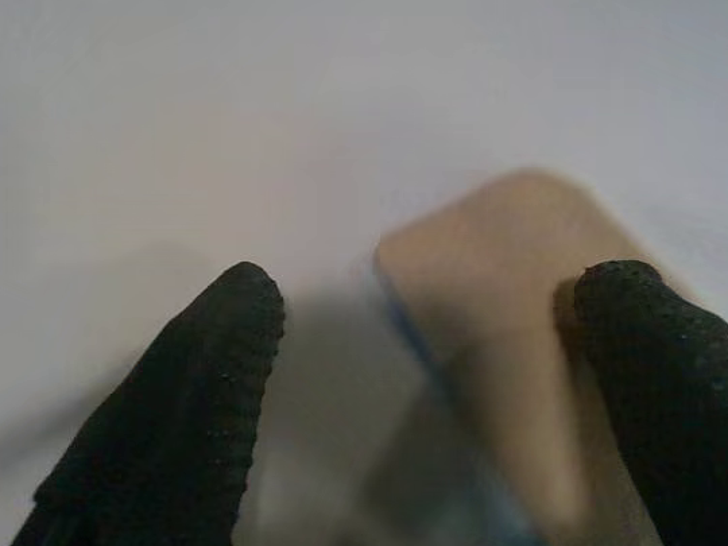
Operator: How far into the scene is the surface at column 503, row 333, counting from the camera? Use a full sentence.
Robot: Relative to the camera, the surface at column 503, row 333 sits at a depth of 4.0 inches.
Operator: What is the distance between the camera and the surface at column 96, row 345? Use a full sentence.
Robot: Judging by eye, the surface at column 96, row 345 is 4.7 inches from the camera.
Operator: Estimate the distance between the camera and the surface at column 510, row 530. Use a full sentence.
Robot: Looking through the camera, the surface at column 510, row 530 is about 3.6 inches away.
Operator: Depth reading at the surface at column 35, row 453? Use a full sentence.
Robot: The camera sees the surface at column 35, row 453 at a depth of 4.3 inches.
Operator: In this picture, how far from the camera is the surface at column 394, row 450? Use a full sentence.
Robot: In this image, the depth of the surface at column 394, row 450 is roughly 4.0 inches.
Operator: Checking: how far is the surface at column 394, row 450 from the surface at column 326, row 295? Use a full sentence.
Robot: From the surface at column 394, row 450 to the surface at column 326, row 295 it is 1.4 inches.
